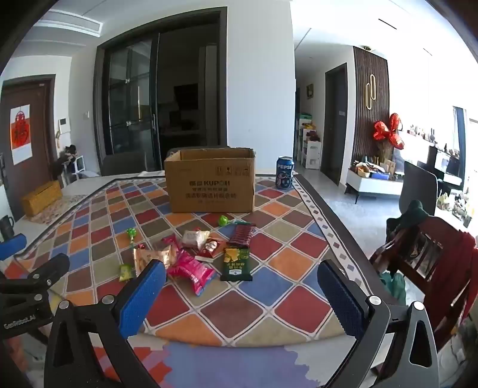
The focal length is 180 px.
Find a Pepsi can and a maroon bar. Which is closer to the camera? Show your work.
Pepsi can: pixel (284, 173), depth ≈ 62.2 cm
Maroon bar: pixel (243, 236), depth ≈ 38.7 cm
Depths: 38.7 < 62.2
Closer to the camera: maroon bar
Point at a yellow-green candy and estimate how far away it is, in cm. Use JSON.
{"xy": [125, 272], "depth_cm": 27.1}
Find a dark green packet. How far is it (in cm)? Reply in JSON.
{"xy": [237, 264], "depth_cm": 30.9}
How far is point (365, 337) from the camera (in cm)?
4.1
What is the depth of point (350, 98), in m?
2.006
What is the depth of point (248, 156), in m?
0.559
